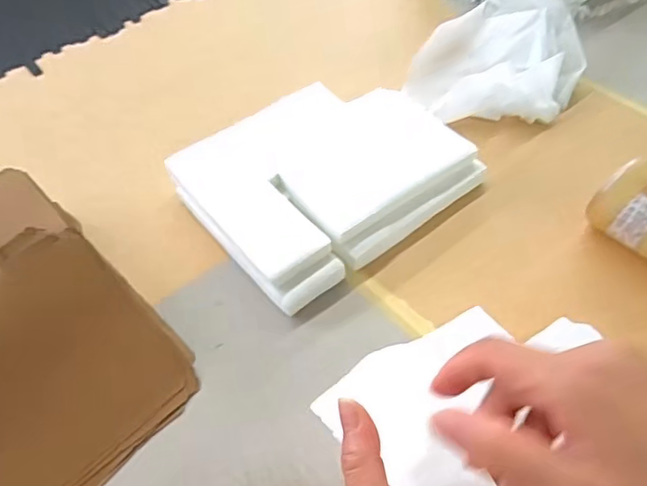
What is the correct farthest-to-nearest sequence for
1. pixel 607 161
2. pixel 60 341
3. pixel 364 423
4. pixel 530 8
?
pixel 530 8, pixel 607 161, pixel 60 341, pixel 364 423

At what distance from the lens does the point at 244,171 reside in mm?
495

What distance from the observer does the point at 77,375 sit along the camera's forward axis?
38.6 cm

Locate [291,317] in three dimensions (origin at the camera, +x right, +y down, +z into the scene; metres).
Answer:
(-0.026, 0.060, 0.433)

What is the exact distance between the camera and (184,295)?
45.3 centimetres

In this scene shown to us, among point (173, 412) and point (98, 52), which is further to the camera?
point (98, 52)

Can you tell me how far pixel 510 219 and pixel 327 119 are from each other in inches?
7.86

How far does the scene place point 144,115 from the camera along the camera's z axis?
2.023 feet

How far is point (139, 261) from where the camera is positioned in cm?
46.7

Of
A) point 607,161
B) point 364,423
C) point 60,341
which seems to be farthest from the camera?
point 607,161

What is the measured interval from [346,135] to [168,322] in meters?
0.241

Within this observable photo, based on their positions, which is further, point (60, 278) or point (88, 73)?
point (88, 73)

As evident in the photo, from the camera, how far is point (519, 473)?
8.31 inches

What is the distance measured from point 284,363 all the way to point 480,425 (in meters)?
0.213

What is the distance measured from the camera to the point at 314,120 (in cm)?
53.2

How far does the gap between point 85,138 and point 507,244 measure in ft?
1.461

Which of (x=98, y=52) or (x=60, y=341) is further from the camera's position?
(x=98, y=52)

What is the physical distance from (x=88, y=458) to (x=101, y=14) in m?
0.565

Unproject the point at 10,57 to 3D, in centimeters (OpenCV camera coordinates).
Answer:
(-38.0, -22.5, 65.3)

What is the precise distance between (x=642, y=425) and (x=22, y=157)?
1.841 feet

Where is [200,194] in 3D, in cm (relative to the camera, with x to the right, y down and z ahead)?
(-10.9, -4.3, 47.7)

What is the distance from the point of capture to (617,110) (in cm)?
56.3

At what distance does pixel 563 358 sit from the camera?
8.77 inches
